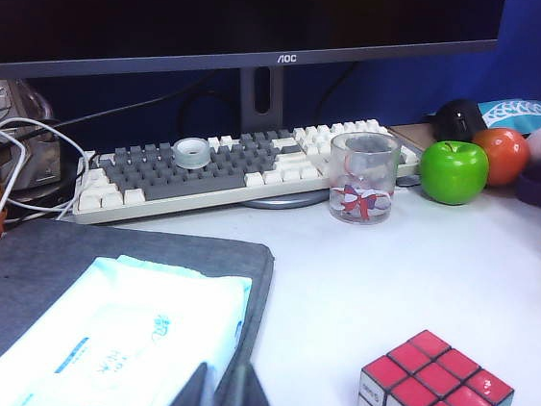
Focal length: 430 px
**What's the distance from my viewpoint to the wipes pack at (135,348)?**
Somewhere near 0.245 m.

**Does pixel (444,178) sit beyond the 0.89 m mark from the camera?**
No.

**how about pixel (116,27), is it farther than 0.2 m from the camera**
Yes.

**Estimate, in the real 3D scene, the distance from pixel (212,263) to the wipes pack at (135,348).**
It's about 0.156 m.

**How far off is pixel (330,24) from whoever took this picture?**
Around 0.515 m.

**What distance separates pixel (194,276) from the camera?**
Close to 0.312 m.

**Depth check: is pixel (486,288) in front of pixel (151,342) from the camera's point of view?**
No.

